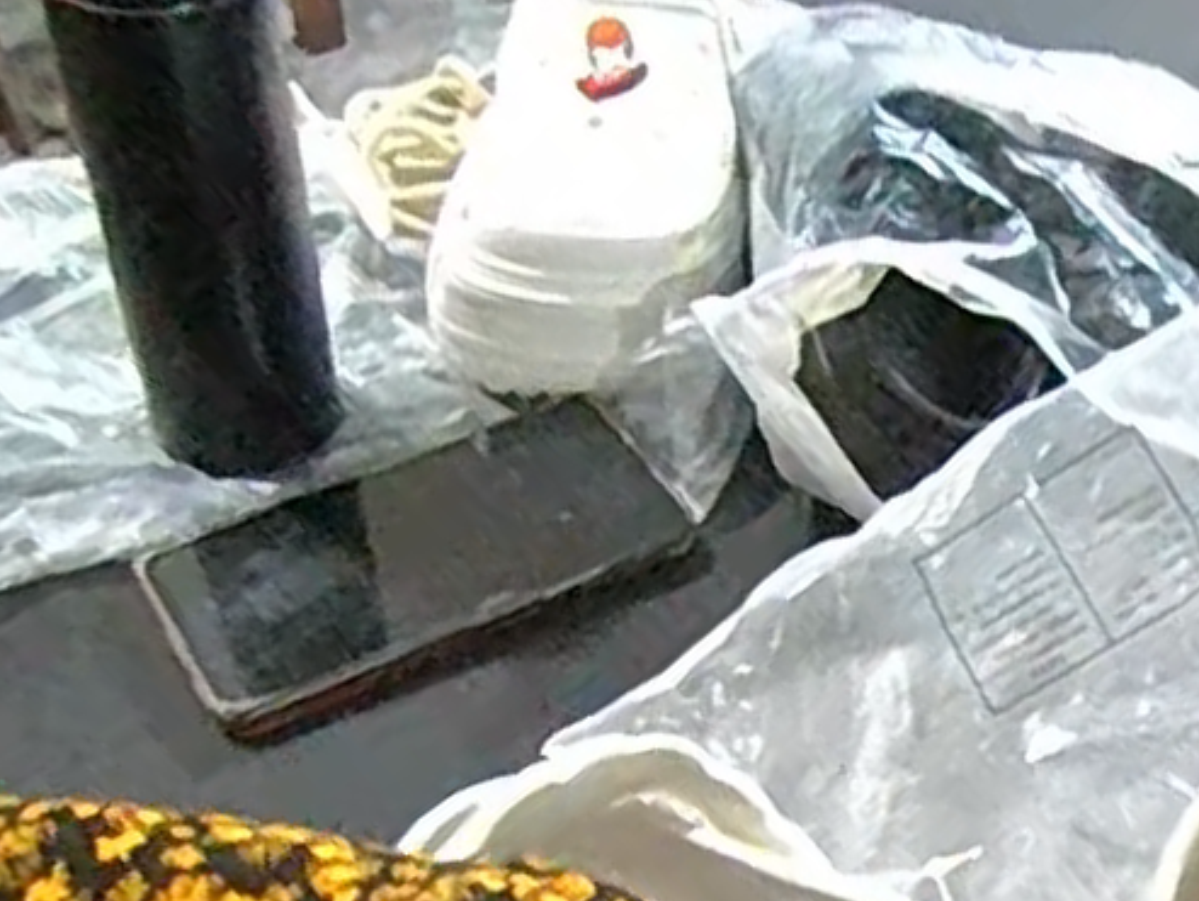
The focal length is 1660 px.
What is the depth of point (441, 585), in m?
0.537
